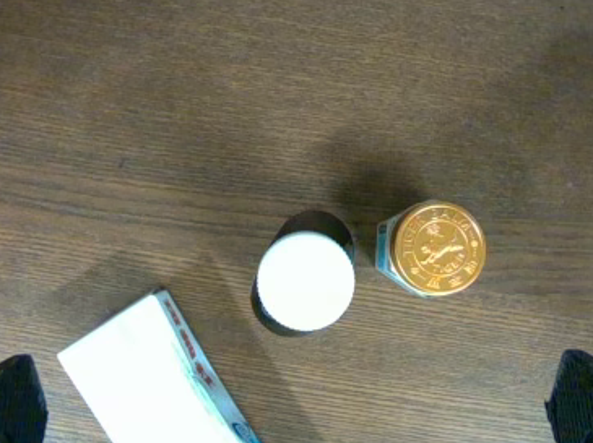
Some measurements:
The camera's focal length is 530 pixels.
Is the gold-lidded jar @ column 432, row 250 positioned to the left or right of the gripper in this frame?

Should be right.

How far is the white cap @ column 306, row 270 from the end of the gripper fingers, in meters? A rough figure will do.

0.07 meters in a straight line.

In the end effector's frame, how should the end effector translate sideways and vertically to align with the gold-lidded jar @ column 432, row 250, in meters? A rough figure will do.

You'd move 0.05 meters to the right and 0.04 meters down.

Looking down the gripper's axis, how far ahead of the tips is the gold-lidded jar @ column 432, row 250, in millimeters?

Estimated 116 millimeters.

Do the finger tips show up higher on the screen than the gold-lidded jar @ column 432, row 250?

No.

